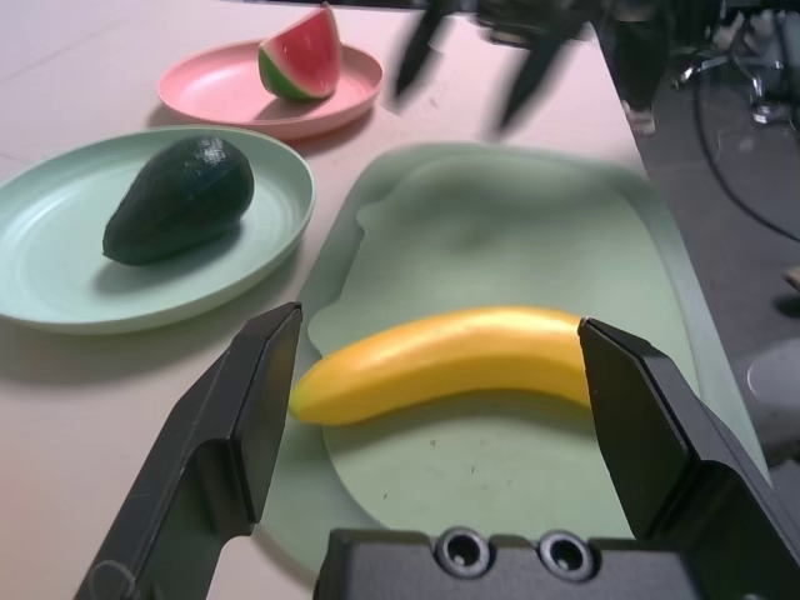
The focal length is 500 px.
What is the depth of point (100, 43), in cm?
55.9
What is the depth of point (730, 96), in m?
2.23
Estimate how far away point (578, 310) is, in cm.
26.0
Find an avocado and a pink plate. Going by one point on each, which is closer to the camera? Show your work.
Avocado: pixel (190, 196), depth ≈ 26.1 cm
Pink plate: pixel (215, 86), depth ≈ 46.2 cm
Comparison: 26.1 < 46.2
Closer: avocado
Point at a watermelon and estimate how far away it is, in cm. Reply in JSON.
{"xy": [301, 59], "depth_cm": 40.0}
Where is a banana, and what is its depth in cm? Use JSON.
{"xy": [420, 361], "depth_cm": 20.3}
